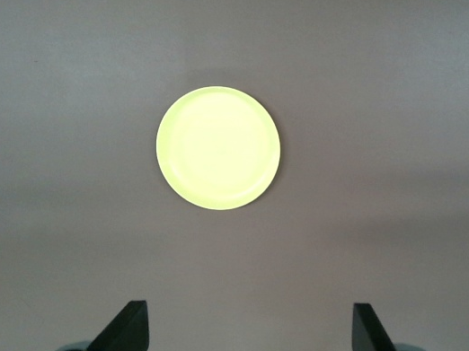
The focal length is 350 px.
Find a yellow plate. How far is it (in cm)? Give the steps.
Position in the image: (218, 160)
Opposite edges: (156, 148), (279, 148)
Size in pixels = 279 - 156 = 123 px
Physical size: about 18.4 cm
Distance from the camera = focal length * physical size / size in pixels = 350 * 18.4 / 123 = 52.4 cm
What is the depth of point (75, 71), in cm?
51.0
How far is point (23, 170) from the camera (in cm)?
54.2
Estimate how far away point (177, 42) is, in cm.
50.1
